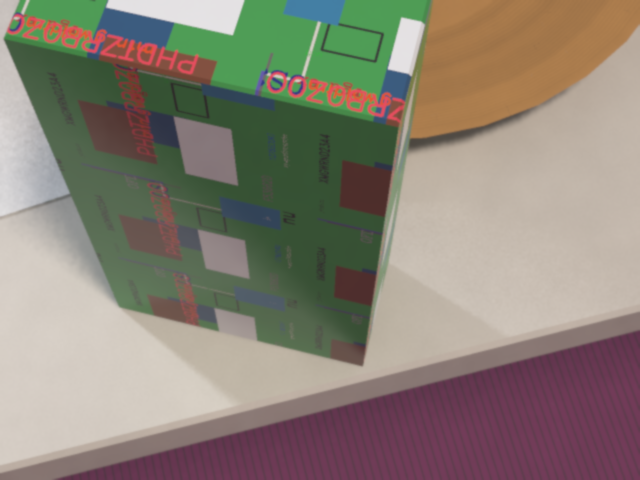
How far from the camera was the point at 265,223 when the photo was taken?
0.303m

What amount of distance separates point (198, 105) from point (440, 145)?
18.9cm

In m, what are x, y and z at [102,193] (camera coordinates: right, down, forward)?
(-0.059, -0.013, 0.312)

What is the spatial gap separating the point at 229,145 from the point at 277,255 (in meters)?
0.061

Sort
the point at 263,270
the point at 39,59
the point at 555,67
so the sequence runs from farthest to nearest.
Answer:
the point at 555,67
the point at 263,270
the point at 39,59

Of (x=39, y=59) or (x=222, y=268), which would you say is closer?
(x=39, y=59)

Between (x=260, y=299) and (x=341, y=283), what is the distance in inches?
1.52

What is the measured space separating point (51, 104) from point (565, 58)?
21.6 cm

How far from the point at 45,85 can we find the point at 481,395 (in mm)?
1023

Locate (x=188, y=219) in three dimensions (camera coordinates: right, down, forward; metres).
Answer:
(-0.036, -0.006, 0.313)

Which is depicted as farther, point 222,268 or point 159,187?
point 222,268

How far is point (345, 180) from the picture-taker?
0.881 ft

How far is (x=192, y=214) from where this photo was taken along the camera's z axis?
0.310 meters

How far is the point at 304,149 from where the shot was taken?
260 millimetres

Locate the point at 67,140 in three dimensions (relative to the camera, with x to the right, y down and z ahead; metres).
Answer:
(-0.063, -0.025, 0.287)

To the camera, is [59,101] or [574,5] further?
[574,5]

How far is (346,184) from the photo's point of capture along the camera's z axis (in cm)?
27.0

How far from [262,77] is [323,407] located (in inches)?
7.58

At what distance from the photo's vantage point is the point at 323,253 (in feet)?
1.022

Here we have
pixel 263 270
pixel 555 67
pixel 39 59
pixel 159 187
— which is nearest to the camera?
pixel 39 59

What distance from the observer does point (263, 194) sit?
287 millimetres

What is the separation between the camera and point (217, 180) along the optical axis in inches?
11.26

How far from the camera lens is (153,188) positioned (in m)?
0.300
